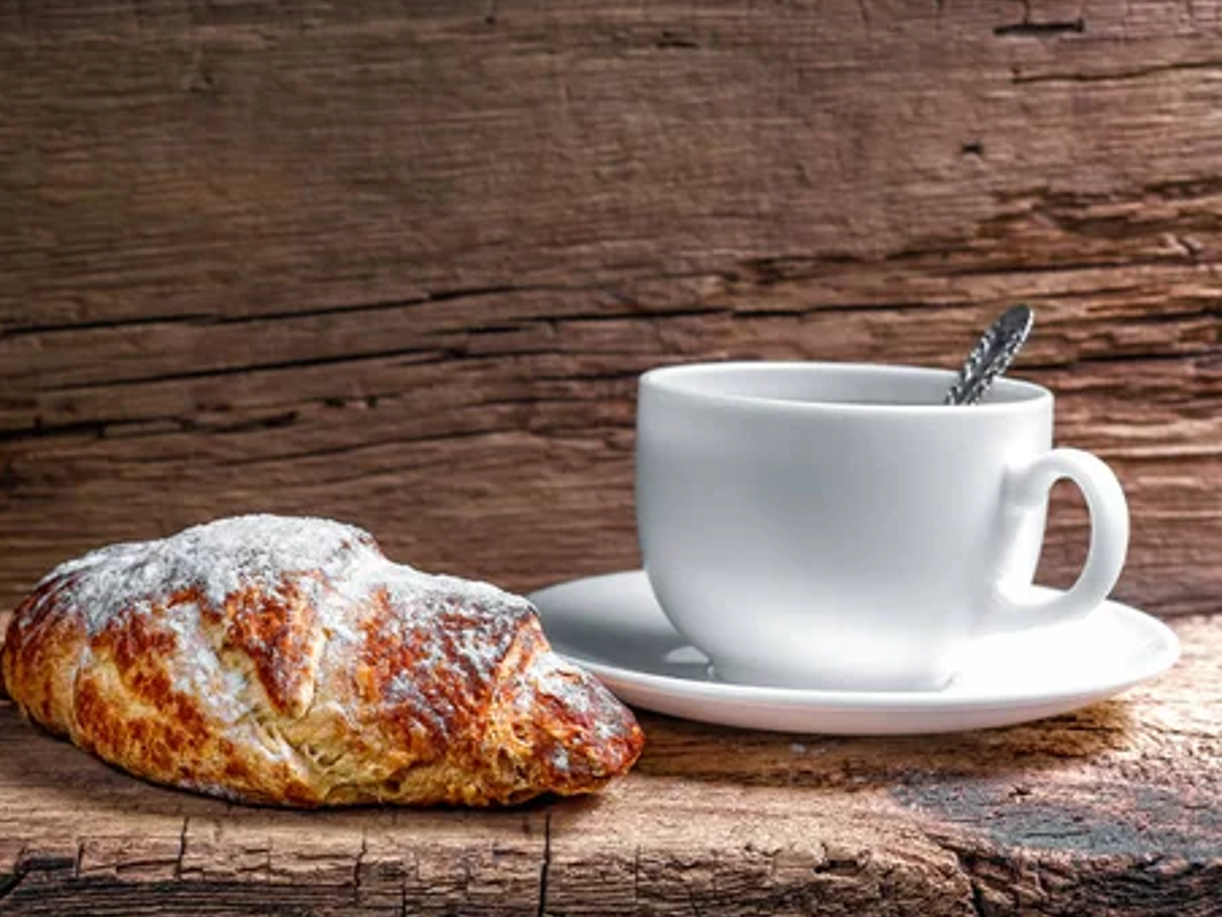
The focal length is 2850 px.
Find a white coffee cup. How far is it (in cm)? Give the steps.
Pixel: (852, 520)
Opposite edges: (636, 504), (1123, 542)
Size in pixels = sqrt((1123 - 636)^2 + (542 - 504)^2) = 488 px
Physical size: about 11.4 cm
Depth = focal length * physical size / size in pixels = 2850 * 11.4 / 488 = 66.6 cm
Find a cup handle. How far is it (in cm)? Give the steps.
Pixel: (1098, 547)
Opposite edges: (1053, 623), (1080, 450)
Size in pixels = sqrt((1080 - 1053)^2 + (623 - 450)^2) = 175 px
Physical size: about 4.1 cm
Depth = focal length * physical size / size in pixels = 2850 * 4.1 / 175 = 66.8 cm
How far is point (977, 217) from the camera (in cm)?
81.5
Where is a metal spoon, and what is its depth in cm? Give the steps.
Pixel: (990, 355)
Opposite edges: (952, 404), (1028, 307)
Size in pixels = sqrt((1028 - 952)^2 + (404 - 307)^2) = 123 px
Physical size: about 3.1 cm
Depth = focal length * physical size / size in pixels = 2850 * 3.1 / 123 = 71.8 cm
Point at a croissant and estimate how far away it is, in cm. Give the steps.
Pixel: (306, 674)
Opposite edges: (9, 626), (636, 729)
Size in pixels = sqrt((636 - 9)^2 + (729 - 626)^2) = 635 px
Physical size: about 14.2 cm
Depth = focal length * physical size / size in pixels = 2850 * 14.2 / 635 = 63.7 cm
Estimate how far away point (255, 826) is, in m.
0.623
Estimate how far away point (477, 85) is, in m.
0.807
